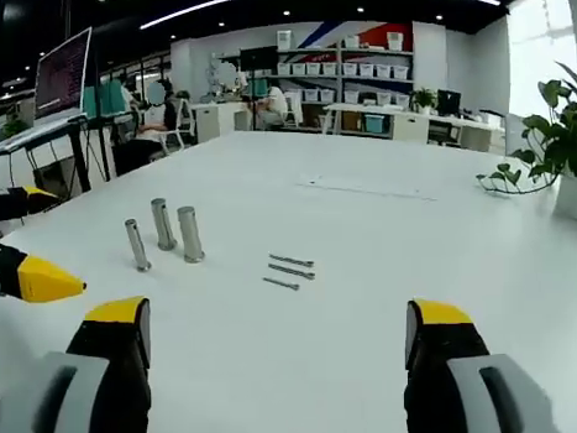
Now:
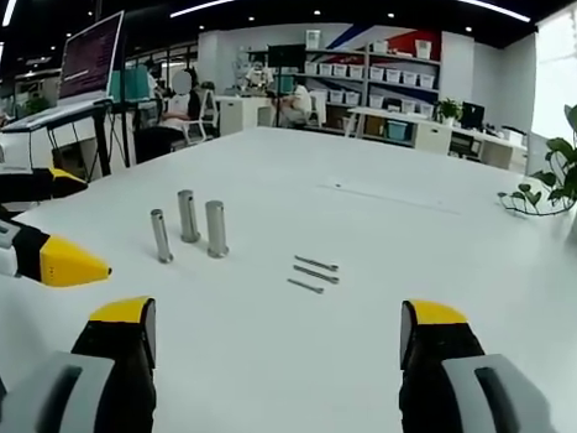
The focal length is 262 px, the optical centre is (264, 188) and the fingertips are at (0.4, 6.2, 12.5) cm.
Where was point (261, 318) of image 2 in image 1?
[238, 319]
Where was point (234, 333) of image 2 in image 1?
[212, 335]
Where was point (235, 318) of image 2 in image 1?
[213, 320]
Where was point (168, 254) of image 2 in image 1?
[146, 262]
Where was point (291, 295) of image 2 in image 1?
[270, 294]
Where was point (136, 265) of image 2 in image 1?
[115, 275]
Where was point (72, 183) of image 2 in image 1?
[45, 199]
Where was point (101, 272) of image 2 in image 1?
[76, 288]
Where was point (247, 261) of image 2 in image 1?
[224, 264]
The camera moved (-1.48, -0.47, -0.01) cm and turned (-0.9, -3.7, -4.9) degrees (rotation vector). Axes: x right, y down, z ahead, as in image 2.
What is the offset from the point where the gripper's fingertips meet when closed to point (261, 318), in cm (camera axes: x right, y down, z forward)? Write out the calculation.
Same point in image 1: (238, 319)
Lens distortion: too large to triangulate
Estimated depth ≈ 21.1 cm
Right of the camera ≈ -0.3 cm
Down from the camera ≈ 11.5 cm
Offset = (right, down, depth) − fingertips = (-0.3, 11.5, 21.1) − (0.4, 6.2, 12.5) = (-0.7, 5.3, 8.6) cm
Would closing now pinch that exact spot? no
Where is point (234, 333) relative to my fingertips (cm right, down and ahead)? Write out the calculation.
Same point in image 1: (212, 335)
Lens distortion: too large to triangulate
Estimated depth ≈ 19.4 cm
Right of the camera ≈ -2.5 cm
Down from the camera ≈ 12.1 cm
Offset = (right, down, depth) − fingertips = (-2.5, 12.1, 19.4) − (0.4, 6.2, 12.5) = (-2.9, 5.9, 6.9) cm
Would closing now pinch that exact spot? no
